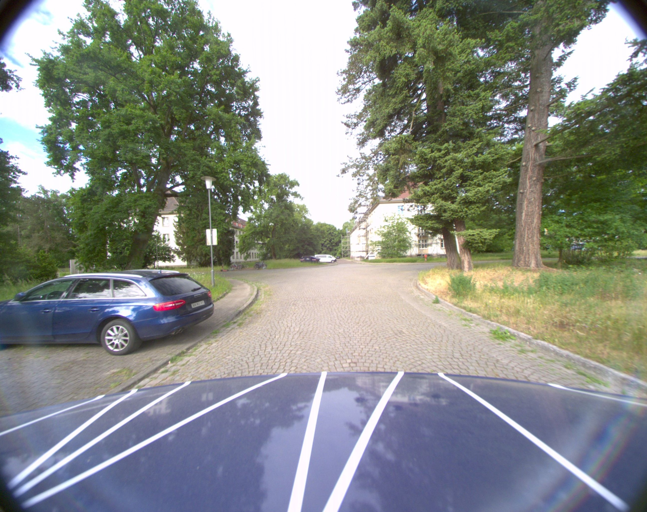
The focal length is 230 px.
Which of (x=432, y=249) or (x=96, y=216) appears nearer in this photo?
(x=96, y=216)

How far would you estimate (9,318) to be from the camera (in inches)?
159

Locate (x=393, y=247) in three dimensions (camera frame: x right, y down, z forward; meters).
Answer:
(12.05, -1.88, 39.87)

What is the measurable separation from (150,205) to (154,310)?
16.2m

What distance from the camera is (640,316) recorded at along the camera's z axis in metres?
4.77

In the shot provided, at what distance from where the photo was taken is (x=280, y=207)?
53876 mm

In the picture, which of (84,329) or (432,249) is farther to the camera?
(432,249)

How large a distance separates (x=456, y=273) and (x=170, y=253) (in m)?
43.2

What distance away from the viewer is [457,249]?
43.4ft

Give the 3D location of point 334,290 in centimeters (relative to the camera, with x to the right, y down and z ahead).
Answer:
(48, 155, 1125)

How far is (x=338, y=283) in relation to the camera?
13705mm

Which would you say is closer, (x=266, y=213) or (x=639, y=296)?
(x=639, y=296)

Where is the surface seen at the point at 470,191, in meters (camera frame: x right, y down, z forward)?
(6.59, -2.99, 10.25)

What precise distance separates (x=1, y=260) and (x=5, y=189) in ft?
39.9

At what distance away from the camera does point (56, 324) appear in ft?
12.9

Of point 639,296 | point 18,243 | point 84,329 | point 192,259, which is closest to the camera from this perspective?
point 84,329

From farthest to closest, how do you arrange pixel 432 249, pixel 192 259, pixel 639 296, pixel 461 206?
pixel 432 249
pixel 192 259
pixel 461 206
pixel 639 296

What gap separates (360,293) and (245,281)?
11.1 metres

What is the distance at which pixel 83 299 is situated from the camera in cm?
427

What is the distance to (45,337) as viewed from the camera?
12.9ft

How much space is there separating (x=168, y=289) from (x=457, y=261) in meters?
13.9

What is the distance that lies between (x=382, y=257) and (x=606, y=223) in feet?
124

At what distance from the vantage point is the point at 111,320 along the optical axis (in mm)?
3984
